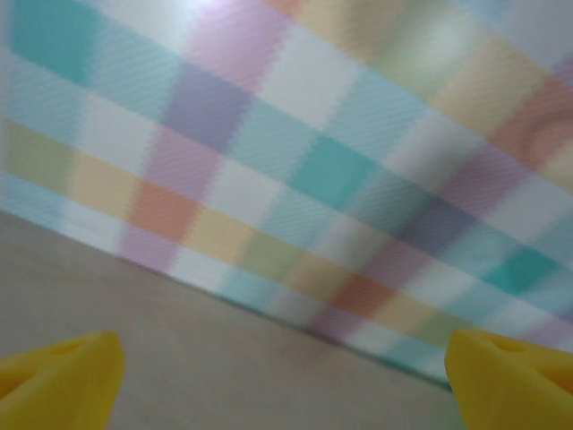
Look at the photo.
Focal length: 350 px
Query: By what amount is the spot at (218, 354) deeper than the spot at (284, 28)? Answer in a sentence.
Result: Seen from the camera, the spot at (218, 354) lies further off than the spot at (284, 28) by about 17.5 centimeters.
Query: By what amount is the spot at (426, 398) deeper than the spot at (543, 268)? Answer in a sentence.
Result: Seen from the camera, the spot at (426, 398) lies further off than the spot at (543, 268) by about 14.0 centimeters.
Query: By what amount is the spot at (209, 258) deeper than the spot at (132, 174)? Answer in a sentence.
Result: Seen from the camera, the spot at (209, 258) lies further off than the spot at (132, 174) by about 8.7 centimeters.
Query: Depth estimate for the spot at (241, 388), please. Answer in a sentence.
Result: Seen from the camera, the spot at (241, 388) lies at a depth of 50.8 centimeters.
